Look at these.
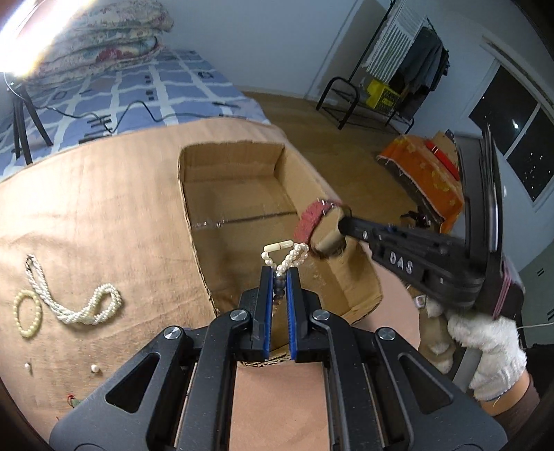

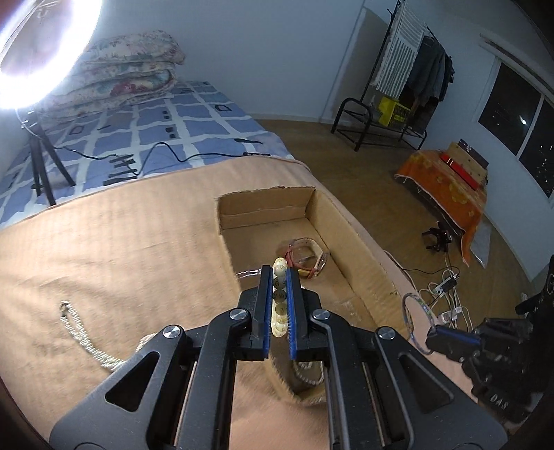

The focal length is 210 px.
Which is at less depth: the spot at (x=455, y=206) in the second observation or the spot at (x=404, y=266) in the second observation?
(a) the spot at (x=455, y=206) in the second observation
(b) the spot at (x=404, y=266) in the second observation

b

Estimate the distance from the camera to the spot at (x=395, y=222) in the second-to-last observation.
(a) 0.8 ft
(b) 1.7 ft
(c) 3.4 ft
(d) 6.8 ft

c

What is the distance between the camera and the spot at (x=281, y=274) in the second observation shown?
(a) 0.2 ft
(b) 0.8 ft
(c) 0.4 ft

c

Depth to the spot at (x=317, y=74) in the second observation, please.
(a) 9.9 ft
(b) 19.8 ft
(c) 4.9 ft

c

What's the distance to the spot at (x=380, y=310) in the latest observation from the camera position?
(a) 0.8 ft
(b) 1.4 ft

a

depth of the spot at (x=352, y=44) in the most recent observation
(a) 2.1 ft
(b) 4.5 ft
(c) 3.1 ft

b

